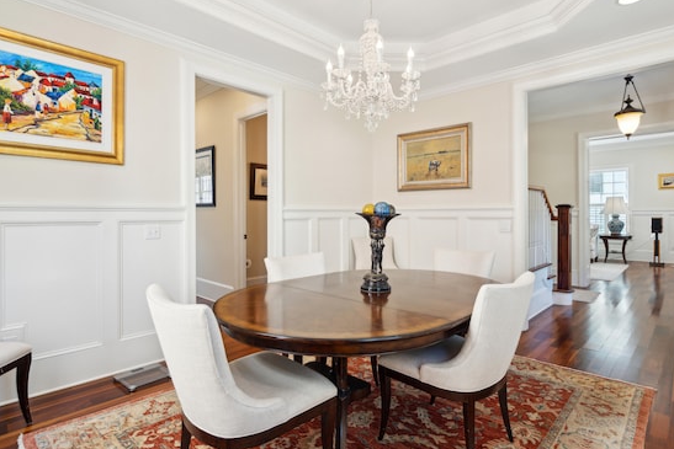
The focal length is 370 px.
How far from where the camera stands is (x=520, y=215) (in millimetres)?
3435

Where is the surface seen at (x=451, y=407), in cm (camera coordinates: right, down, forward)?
(66, 105, 210)

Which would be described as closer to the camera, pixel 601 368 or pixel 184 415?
pixel 184 415

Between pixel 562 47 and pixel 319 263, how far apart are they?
8.56 ft

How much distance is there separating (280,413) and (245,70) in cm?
292

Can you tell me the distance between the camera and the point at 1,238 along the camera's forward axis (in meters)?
2.24

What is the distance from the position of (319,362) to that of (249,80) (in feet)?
8.25

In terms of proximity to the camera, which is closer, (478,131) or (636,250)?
(478,131)

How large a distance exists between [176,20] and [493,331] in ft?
9.10

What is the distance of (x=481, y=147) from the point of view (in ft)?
12.1

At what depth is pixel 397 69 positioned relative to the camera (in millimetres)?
3508

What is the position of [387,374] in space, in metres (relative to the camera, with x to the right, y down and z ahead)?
(0.24, 0.72, 1.77)

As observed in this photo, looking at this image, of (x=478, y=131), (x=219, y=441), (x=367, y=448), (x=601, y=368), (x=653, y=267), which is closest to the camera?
(x=219, y=441)

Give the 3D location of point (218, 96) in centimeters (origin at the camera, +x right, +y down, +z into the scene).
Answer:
(-150, -163, 485)

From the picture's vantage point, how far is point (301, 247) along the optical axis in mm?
3830

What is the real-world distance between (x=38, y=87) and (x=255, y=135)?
312cm

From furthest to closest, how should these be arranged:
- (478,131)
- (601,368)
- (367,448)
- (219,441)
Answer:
(478,131) > (601,368) > (367,448) > (219,441)

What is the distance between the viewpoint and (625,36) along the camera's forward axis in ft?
9.07

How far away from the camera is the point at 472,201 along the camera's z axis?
3.77 m

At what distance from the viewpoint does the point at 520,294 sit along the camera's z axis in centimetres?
153

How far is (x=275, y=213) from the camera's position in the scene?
3.63 meters

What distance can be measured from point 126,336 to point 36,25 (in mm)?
2051

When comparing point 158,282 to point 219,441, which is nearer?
point 219,441
